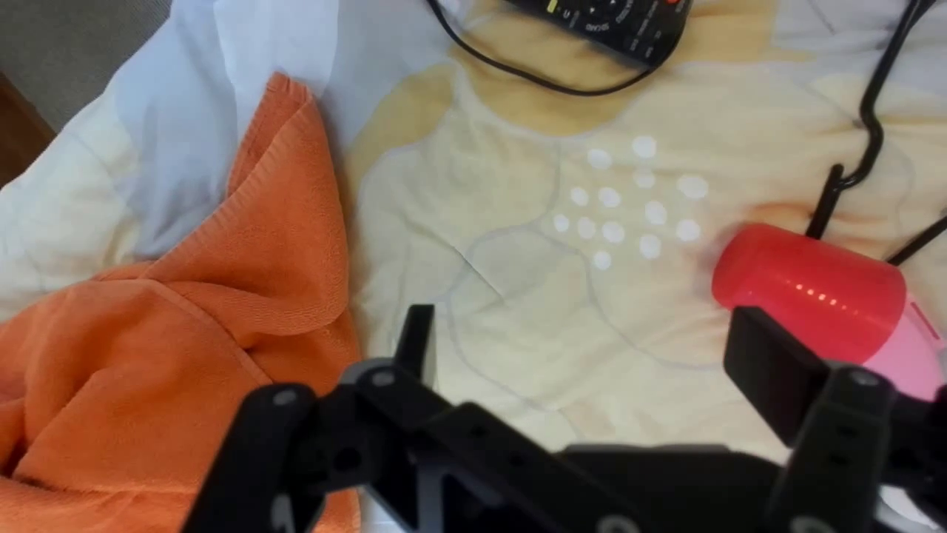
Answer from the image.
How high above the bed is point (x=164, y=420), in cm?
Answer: Its height is 10.3 cm.
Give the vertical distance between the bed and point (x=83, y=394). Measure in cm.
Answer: Its height is 11.3 cm.
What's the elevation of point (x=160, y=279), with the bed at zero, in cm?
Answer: It's 3.6 cm up.
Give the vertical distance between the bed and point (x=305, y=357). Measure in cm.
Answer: It's 3.6 cm up.
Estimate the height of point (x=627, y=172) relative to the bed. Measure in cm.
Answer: Its height is 0.0 cm.
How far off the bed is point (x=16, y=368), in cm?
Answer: It's 6.7 cm up.
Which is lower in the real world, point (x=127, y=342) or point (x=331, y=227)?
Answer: Point (x=331, y=227) is lower.
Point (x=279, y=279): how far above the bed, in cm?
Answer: Its height is 3.3 cm.
